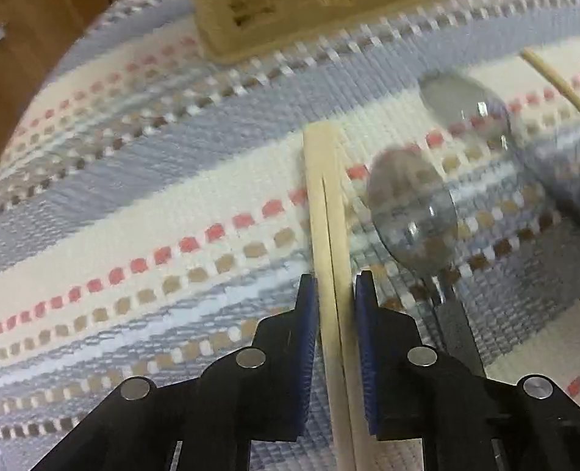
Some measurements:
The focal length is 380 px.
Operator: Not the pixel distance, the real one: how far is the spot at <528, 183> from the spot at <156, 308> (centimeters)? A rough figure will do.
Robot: About 17 centimeters
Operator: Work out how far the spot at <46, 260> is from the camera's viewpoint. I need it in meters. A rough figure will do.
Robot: About 0.17 meters
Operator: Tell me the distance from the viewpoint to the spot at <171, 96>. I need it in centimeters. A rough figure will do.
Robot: About 19 centimeters
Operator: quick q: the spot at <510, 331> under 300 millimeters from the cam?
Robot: Yes
